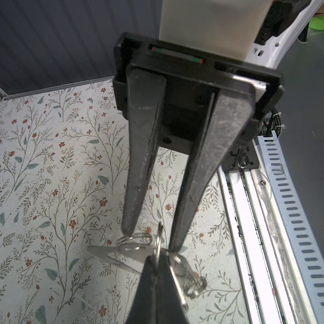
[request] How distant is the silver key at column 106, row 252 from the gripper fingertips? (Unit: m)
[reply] 0.290 m
